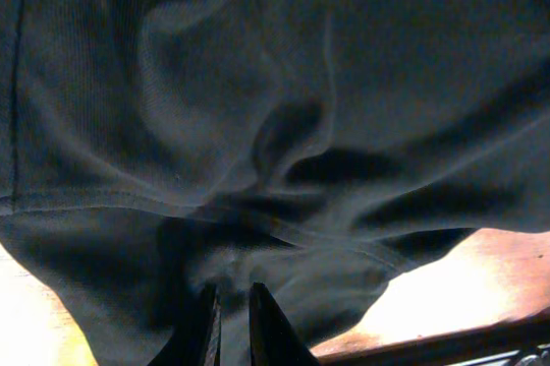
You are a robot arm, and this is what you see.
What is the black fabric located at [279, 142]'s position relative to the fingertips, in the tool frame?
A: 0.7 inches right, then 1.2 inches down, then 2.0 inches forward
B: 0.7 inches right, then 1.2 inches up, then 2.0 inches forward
B
